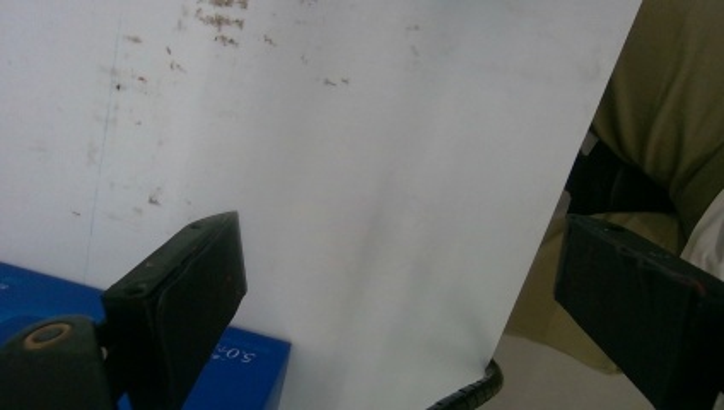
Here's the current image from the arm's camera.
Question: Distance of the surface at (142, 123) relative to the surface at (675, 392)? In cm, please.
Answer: approximately 28.0 centimetres

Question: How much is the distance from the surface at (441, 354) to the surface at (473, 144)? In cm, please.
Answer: approximately 14.9 centimetres

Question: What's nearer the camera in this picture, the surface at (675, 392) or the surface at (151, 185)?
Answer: the surface at (675, 392)

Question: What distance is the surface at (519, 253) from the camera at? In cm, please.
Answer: approximately 24.7 centimetres

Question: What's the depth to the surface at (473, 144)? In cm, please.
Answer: approximately 23.4 centimetres

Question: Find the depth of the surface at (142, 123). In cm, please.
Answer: approximately 24.1 centimetres

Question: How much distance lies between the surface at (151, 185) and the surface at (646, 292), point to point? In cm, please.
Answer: approximately 26.8 centimetres

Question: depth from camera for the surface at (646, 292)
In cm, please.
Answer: approximately 6.9 centimetres

